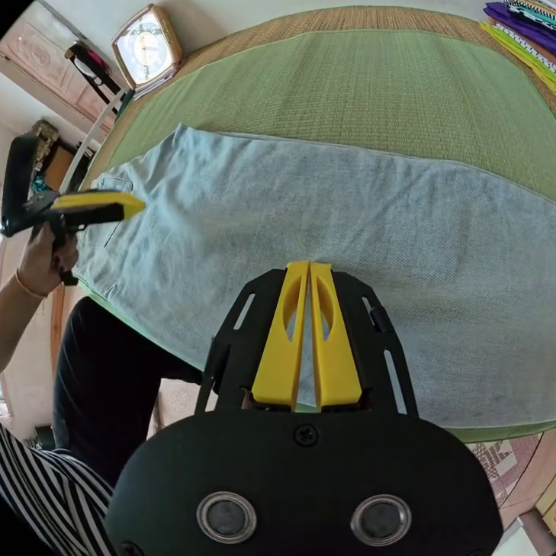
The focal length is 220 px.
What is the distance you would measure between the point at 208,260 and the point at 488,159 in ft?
1.271

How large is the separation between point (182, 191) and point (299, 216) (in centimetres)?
22.6

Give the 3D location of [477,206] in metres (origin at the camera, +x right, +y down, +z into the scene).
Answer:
(0.210, -0.077, 0.158)

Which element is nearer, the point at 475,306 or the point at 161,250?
the point at 475,306

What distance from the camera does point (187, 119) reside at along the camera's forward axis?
423 millimetres

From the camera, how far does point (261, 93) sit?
1.091ft

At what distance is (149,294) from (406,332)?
349mm

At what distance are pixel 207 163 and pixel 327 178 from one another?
213mm

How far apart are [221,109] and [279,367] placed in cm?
50.8

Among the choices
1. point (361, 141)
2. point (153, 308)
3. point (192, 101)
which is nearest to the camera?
point (361, 141)

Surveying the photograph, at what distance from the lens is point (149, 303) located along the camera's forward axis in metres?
0.306

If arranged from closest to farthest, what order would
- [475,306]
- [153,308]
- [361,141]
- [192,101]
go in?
[475,306] → [361,141] → [153,308] → [192,101]

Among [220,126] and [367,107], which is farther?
[220,126]

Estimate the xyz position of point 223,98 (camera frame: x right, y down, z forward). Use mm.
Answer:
(-138, -402, 382)

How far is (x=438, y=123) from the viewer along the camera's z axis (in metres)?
0.188

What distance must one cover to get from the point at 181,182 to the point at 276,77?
0.289 m

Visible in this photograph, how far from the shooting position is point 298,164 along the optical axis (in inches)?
9.94

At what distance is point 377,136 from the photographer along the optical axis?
0.727 feet

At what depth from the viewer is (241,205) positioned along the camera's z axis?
0.903 ft

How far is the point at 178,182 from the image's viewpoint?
0.348 metres

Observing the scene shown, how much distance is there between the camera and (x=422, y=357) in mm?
158

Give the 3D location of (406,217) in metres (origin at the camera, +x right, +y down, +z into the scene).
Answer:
(0.131, -0.062, 0.189)

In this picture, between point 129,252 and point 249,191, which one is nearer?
point 249,191
